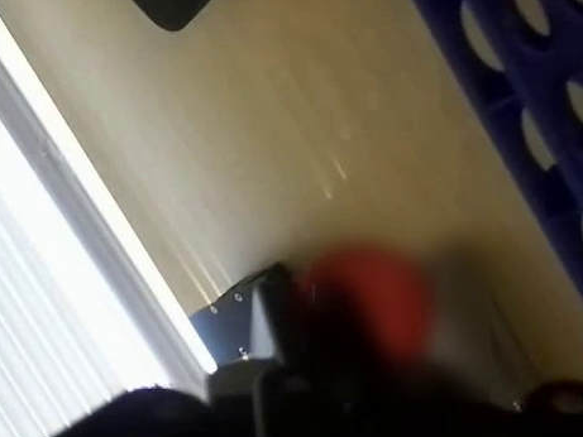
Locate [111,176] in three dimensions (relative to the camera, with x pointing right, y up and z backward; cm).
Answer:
(-15.5, 3.7, -78.6)

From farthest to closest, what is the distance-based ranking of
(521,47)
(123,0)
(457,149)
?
(123,0) > (457,149) > (521,47)

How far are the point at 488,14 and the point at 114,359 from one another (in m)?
0.619

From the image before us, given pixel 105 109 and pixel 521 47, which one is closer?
pixel 521 47

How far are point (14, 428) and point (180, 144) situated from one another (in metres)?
0.266

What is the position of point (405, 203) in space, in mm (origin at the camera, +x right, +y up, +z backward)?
(71, 9, -619)

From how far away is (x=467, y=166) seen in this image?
0.579 meters

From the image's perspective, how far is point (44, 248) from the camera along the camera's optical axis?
79.5 cm

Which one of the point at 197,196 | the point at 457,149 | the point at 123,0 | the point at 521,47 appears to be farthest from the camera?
the point at 197,196

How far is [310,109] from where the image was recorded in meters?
0.629

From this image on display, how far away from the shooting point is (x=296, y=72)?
0.621 meters

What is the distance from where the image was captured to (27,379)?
74.5cm

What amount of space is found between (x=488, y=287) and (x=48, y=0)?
404 millimetres

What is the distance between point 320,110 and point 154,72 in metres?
0.148

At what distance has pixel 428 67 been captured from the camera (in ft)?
1.854

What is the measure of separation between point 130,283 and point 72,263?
5.5 cm

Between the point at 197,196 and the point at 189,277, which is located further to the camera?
the point at 189,277

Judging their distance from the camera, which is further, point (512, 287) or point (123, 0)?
point (123, 0)

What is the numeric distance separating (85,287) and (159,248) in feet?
0.270

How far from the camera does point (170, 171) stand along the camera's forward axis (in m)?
0.739

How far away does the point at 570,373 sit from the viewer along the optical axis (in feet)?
1.974

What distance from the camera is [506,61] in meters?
0.255

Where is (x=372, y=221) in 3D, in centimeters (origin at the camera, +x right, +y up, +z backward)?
(5.2, -0.2, -64.2)
